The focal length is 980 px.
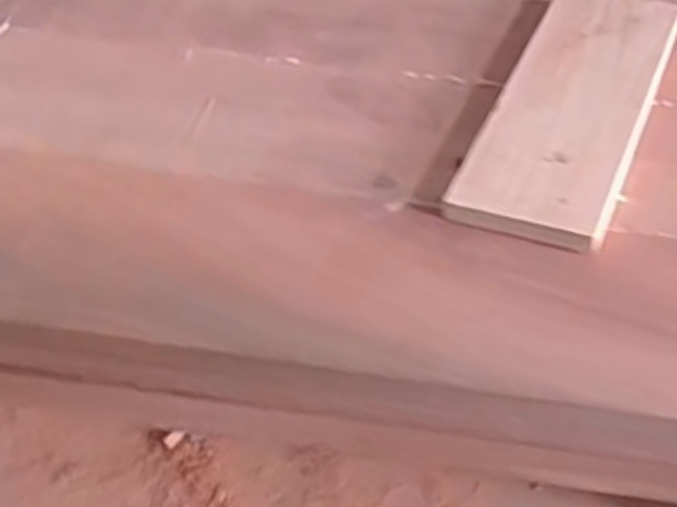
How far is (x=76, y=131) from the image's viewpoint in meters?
0.820

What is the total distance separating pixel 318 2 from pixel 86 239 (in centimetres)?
32.5

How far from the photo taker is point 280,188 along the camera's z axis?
756 mm

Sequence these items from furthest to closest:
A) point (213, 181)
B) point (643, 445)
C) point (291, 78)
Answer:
1. point (291, 78)
2. point (213, 181)
3. point (643, 445)

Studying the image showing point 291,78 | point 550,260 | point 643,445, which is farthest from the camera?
point 291,78

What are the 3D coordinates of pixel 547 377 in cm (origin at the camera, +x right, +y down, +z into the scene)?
(13.3, 7.9, 61.7)

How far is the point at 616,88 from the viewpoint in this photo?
0.786 meters

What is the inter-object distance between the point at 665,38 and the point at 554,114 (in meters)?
0.161

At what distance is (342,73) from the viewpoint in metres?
0.842

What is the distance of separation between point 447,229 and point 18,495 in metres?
1.223

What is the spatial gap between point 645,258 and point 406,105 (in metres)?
0.243

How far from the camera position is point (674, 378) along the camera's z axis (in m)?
0.607

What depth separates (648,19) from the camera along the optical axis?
84.7 cm

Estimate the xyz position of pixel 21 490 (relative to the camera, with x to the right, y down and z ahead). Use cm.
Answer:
(-49.5, 37.7, 170.9)

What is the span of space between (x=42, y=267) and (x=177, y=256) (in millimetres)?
91

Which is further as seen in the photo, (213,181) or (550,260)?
(213,181)

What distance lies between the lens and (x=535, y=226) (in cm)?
68.5

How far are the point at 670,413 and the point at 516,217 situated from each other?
0.178 m

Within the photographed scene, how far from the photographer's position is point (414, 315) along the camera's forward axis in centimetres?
65.8

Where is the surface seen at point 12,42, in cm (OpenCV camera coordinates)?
(-27.6, -18.4, 90.9)

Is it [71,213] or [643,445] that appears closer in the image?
[643,445]

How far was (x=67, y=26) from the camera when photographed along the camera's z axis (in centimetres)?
91.8

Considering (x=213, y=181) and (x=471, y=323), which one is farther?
(x=213, y=181)
